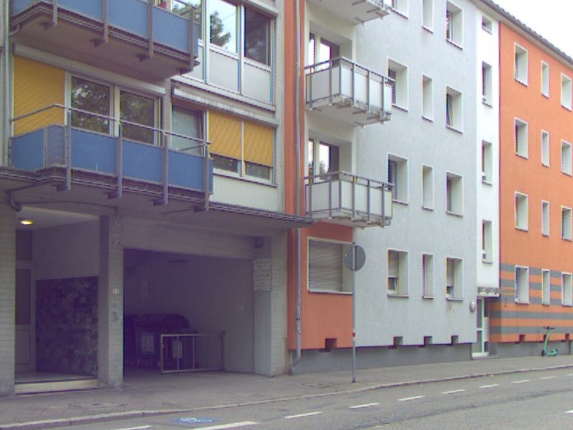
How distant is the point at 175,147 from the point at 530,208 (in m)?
21.7

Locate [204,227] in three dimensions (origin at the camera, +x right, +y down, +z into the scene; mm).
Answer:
(-1966, 268, 17718)

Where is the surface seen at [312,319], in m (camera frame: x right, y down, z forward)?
(0.64, 2.65, 19.79)

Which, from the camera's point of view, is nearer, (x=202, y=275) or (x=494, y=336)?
(x=202, y=275)

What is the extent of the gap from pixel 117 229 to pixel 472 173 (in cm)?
1662

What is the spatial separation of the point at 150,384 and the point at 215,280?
18.7 feet

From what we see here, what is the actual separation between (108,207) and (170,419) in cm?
532

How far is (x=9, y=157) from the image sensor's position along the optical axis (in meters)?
12.6

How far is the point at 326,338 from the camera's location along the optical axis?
20518mm

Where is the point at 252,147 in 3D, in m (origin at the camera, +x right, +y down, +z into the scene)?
(-0.90, -1.57, 18.72)

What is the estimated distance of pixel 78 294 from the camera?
14708 millimetres

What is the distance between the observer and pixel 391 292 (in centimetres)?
2316

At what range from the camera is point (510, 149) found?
3122cm

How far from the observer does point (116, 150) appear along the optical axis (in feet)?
43.0

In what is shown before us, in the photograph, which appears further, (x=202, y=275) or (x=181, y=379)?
(x=202, y=275)

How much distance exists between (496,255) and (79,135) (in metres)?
20.7

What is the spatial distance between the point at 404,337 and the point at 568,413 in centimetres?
1203

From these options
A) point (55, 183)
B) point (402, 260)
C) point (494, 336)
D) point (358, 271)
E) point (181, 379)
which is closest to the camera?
point (55, 183)

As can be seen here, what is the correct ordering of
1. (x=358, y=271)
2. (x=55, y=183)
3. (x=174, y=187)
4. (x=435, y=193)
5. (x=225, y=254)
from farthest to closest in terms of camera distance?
1. (x=435, y=193)
2. (x=358, y=271)
3. (x=225, y=254)
4. (x=174, y=187)
5. (x=55, y=183)

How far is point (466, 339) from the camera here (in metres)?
27.6

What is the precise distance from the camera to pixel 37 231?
15.8 metres

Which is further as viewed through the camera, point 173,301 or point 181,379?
point 173,301

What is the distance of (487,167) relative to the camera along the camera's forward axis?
29.5m
